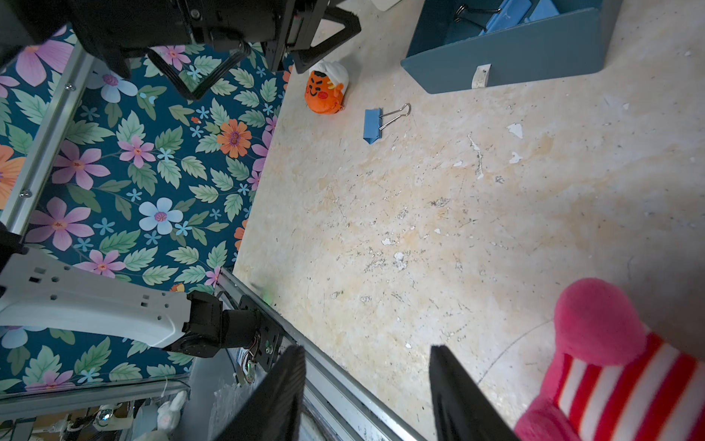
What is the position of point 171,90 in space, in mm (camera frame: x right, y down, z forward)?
(-466, -314, 660)

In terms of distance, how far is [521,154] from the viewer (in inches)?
9.19

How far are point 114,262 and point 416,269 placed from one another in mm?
733

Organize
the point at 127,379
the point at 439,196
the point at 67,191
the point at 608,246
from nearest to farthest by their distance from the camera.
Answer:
the point at 608,246 < the point at 439,196 < the point at 67,191 < the point at 127,379

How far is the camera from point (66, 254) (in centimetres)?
58.0

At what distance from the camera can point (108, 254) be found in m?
0.621

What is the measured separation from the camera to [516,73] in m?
0.243

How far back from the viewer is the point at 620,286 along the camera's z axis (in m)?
0.168

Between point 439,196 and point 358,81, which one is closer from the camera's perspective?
point 439,196

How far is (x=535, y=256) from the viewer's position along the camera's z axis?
20.7 centimetres

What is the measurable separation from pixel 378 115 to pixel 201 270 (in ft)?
2.193

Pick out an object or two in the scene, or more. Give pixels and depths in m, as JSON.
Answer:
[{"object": "orange toy", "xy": [325, 91], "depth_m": 0.468}, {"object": "worktop", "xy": [419, 230], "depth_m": 0.296}, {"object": "pink striped plush", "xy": [614, 367], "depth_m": 0.124}]

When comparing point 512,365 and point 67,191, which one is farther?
point 67,191

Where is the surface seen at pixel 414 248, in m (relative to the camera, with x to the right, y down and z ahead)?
(0.075, 0.031, 0.295)

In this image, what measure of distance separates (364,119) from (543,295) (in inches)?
13.42

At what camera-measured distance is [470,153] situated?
27.1cm

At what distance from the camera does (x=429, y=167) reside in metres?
0.305

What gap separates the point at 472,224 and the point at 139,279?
2.605 ft
